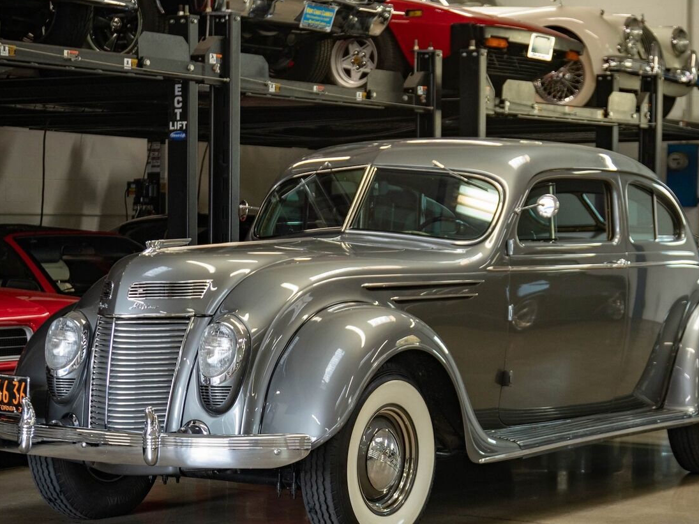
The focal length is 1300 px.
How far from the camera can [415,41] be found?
10.1 metres

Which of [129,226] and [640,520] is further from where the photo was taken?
[129,226]

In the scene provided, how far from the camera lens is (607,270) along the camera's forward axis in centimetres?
647

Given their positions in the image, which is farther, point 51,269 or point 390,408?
point 51,269

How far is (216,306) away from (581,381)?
2.12m

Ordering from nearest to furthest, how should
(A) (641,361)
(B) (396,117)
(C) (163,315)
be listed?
(C) (163,315) → (A) (641,361) → (B) (396,117)

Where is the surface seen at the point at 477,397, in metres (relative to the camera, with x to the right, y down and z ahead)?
(0.57, 0.60, 5.75)

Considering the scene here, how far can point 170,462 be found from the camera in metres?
4.82

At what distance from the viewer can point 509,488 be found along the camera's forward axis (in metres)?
6.79

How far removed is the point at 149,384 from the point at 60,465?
88 cm

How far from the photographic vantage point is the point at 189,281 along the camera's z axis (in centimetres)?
517

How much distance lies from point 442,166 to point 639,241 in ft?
4.22

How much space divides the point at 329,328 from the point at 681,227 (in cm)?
304

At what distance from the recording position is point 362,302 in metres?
5.26

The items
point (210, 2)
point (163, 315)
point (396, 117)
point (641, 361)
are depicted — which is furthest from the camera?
point (396, 117)

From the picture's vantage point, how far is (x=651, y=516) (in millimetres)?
6036

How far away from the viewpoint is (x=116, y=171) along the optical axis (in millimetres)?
15794

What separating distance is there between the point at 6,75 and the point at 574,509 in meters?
5.17

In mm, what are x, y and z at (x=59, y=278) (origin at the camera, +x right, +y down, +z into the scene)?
(-1940, 112, 8776)

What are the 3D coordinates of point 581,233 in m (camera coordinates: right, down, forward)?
(1.17, -0.14, 6.52)

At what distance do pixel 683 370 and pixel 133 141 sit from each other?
413 inches

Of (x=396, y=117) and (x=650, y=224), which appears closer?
(x=650, y=224)

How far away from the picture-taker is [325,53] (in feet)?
30.9
